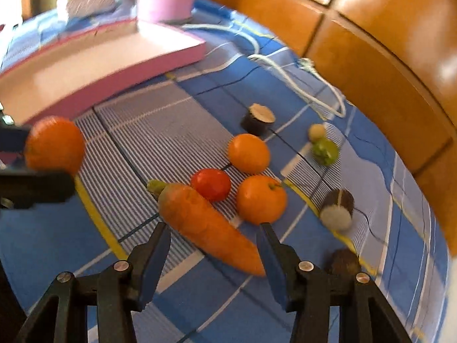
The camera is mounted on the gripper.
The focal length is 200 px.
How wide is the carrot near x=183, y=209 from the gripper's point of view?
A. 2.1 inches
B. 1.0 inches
B. 1.0 inches

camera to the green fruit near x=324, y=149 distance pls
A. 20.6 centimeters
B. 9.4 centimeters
A. 20.6 centimeters

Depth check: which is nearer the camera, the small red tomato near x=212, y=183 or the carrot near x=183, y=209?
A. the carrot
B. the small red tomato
A. the carrot

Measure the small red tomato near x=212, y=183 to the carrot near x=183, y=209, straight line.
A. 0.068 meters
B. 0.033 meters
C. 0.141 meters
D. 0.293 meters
B. 0.033 meters

